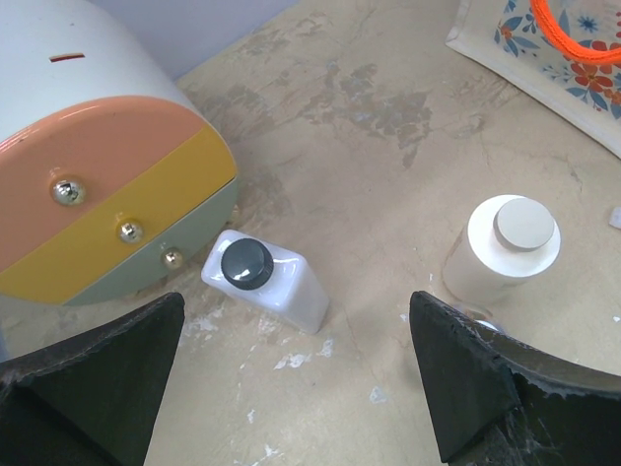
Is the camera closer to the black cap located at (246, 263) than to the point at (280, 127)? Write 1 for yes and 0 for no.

1

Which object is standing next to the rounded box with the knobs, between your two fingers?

A white rectangular bottle with a black cap is next to the rounded box.

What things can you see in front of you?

I can see a rounded box with three coloured bands and silver knobs, a white bottle with a black cap, a white bottle with a white cap, and part of a floral-patterned item with an orange cord.

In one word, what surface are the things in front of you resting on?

Floor

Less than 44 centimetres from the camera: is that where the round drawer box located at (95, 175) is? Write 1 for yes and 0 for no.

1

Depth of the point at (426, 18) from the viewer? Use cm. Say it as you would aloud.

Fifty-five centimetres.

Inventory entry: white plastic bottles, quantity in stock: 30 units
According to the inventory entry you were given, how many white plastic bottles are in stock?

The inventory entry lists 30 units in stock.

